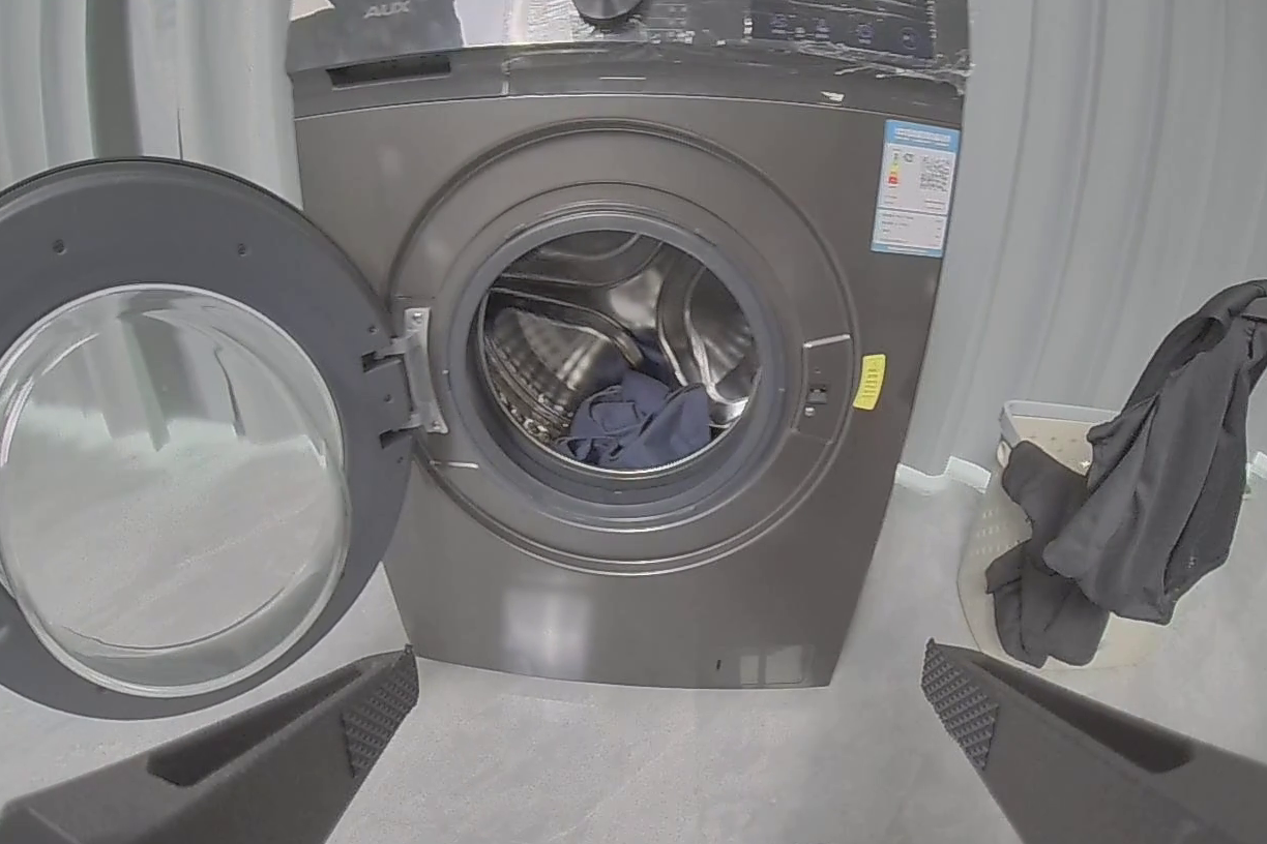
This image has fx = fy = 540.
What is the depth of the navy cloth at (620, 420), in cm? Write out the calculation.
True size ~ 17.6 cm
Opposite edges: (572, 420), (709, 420)
Size in pixels = 709 - 572 = 137 px
Depth = focal length * true size / size in pixels = 540 * 17.6 / 137 = 69.4 cm
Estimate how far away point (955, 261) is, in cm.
101.1
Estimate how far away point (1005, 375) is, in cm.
110.4
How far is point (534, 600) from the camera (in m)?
0.622
